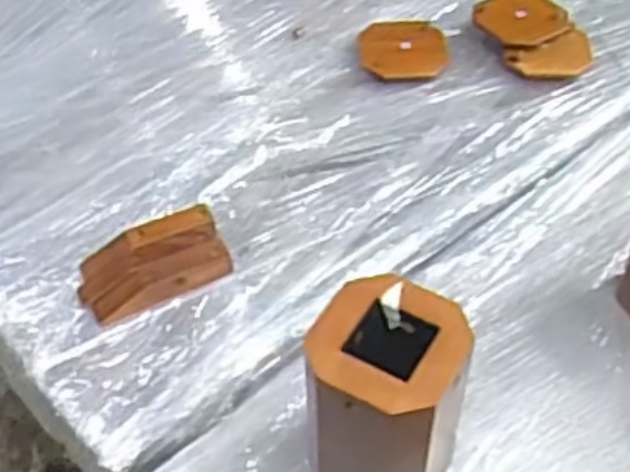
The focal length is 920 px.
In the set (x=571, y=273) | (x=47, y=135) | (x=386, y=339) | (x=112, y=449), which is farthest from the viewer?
(x=47, y=135)

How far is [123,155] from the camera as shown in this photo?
0.96m

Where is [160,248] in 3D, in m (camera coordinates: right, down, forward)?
(-0.140, 0.011, 0.834)

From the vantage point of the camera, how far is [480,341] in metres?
0.81

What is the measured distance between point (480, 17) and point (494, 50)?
0.156 ft

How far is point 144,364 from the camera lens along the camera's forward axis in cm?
77.6

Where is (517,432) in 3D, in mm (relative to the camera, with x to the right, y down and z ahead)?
(165, 160, 742)

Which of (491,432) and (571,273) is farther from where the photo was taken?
(571,273)

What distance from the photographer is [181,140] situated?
97.4cm

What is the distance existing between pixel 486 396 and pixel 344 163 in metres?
0.30

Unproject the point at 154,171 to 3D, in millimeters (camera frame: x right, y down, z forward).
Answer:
(-164, -66, 942)

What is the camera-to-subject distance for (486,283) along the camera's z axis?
2.790 feet

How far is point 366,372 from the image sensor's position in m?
0.58

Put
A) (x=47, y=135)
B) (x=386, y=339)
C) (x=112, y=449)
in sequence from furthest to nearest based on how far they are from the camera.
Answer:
(x=47, y=135)
(x=112, y=449)
(x=386, y=339)

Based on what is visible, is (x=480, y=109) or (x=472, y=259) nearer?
(x=472, y=259)

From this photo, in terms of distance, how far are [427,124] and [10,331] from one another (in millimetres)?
475

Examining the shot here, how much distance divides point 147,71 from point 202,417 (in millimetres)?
449

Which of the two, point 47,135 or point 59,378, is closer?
point 59,378

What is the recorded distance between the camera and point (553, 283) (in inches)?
33.56

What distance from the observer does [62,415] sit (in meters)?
0.74

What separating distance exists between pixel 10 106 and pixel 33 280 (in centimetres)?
27.3

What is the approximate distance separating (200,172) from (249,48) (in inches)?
8.18

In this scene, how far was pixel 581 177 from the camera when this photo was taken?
0.95 metres
